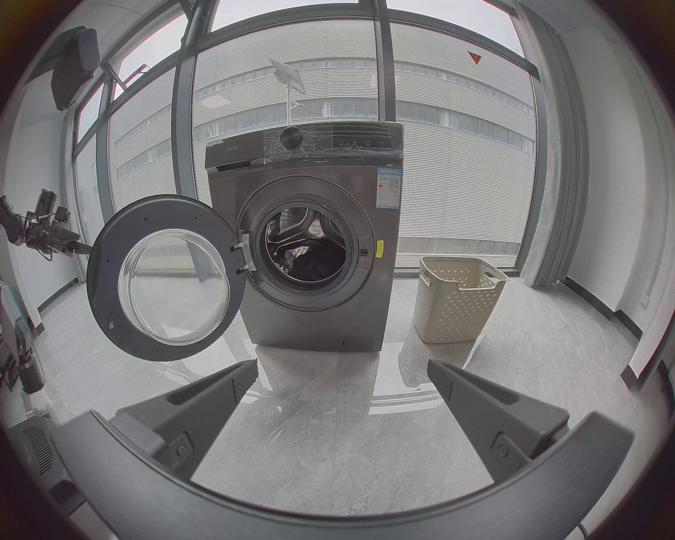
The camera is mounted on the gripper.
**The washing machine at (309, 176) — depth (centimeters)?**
about 46.3 cm

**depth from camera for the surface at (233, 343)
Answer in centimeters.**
about 79.3 cm

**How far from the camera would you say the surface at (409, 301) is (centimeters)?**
about 109.6 cm

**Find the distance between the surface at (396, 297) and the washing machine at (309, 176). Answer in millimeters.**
about 924 mm

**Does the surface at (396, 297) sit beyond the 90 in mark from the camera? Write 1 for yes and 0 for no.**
0

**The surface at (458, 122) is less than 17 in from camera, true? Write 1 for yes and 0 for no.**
0

